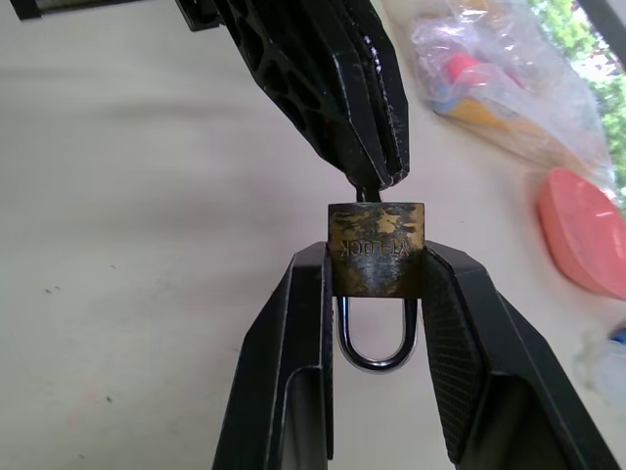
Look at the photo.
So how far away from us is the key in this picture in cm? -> 10.9
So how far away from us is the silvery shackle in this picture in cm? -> 10.4
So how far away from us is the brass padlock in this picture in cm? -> 9.6
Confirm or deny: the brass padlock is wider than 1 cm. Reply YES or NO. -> YES
